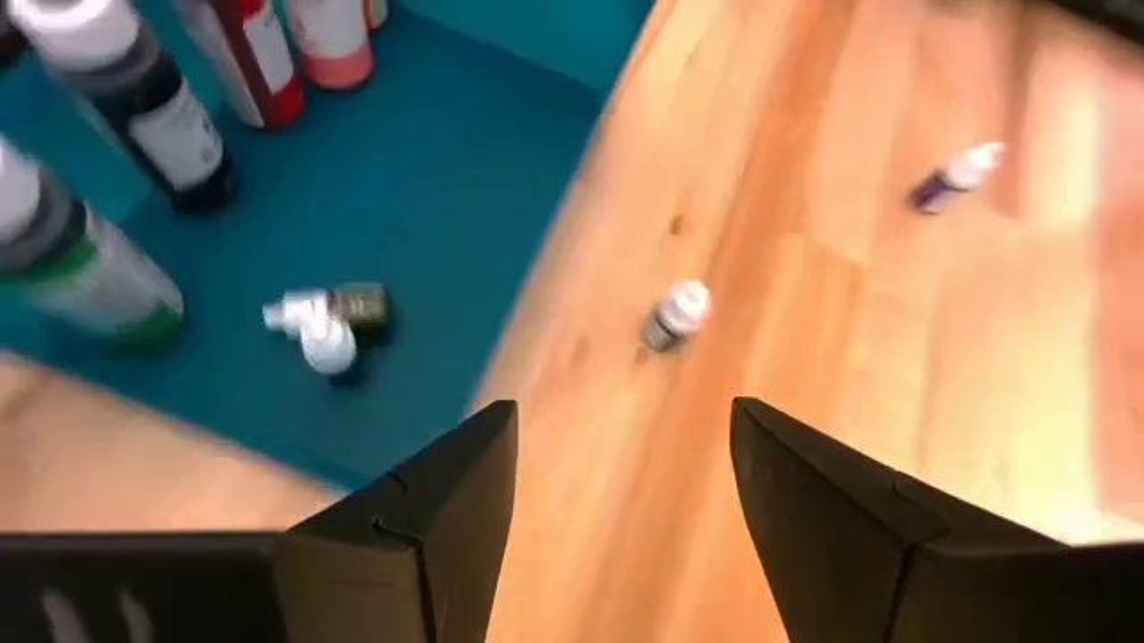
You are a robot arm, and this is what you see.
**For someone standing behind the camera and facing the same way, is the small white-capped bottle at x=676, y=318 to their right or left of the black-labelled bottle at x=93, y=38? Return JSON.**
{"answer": "right"}

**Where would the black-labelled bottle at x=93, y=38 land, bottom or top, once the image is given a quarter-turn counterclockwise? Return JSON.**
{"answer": "bottom"}

